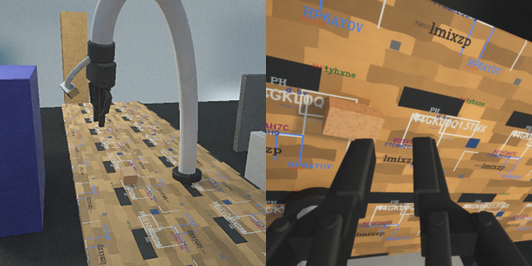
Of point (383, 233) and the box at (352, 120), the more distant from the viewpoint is point (383, 233).
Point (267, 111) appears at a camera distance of 0.283 m.
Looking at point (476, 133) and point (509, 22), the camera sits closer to point (476, 133).
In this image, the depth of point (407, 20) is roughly 0.260 m.
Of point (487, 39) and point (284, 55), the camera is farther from point (487, 39).
